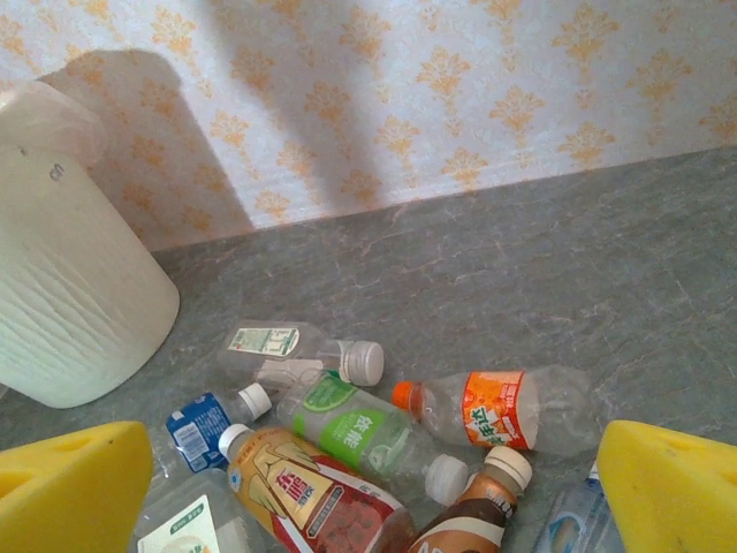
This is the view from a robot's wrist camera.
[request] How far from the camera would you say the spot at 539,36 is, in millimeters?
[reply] 452 millimeters
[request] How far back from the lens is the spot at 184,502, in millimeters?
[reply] 352 millimeters
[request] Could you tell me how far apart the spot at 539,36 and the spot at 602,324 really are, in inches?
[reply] 11.5 inches
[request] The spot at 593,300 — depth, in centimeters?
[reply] 41.7 centimeters
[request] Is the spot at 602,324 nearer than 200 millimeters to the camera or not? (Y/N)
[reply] N
